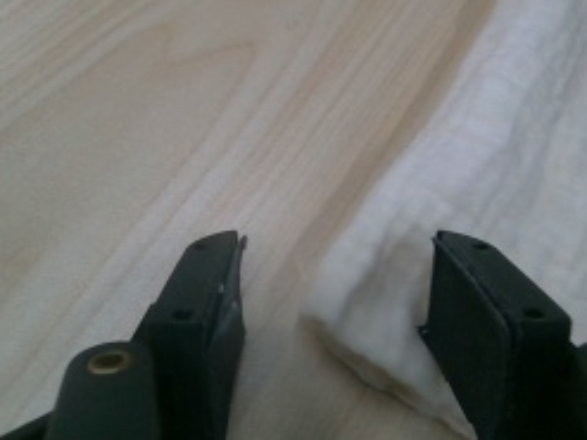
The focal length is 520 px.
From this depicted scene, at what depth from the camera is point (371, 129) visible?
140 millimetres

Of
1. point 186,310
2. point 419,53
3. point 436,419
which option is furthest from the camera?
point 419,53

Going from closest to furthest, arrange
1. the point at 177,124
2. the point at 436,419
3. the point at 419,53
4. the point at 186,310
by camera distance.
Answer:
the point at 186,310
the point at 436,419
the point at 177,124
the point at 419,53

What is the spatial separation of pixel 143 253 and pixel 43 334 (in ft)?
0.085

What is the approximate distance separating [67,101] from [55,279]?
0.152 feet

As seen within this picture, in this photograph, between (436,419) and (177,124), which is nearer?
(436,419)

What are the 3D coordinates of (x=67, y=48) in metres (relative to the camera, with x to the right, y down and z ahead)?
(-0.058, -0.044, 0.134)

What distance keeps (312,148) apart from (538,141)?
6.2cm

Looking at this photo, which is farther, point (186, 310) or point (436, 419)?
point (436, 419)

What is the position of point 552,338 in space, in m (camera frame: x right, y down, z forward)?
(0.034, 0.016, 0.068)

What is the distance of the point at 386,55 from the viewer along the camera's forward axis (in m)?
0.153

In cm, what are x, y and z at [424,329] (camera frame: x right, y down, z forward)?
(2.4, 2.0, 9.5)

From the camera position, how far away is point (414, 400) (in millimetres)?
102

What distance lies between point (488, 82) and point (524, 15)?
30 millimetres

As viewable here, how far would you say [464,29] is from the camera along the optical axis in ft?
0.538

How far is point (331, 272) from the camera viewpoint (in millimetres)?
97

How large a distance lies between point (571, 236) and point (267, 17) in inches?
4.02

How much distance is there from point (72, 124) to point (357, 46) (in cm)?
8.2

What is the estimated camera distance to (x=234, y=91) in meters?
0.137

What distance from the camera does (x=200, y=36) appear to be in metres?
0.143

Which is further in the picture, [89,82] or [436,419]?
[89,82]

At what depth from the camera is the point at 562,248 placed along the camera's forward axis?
12.8 cm

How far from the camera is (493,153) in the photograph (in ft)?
0.437
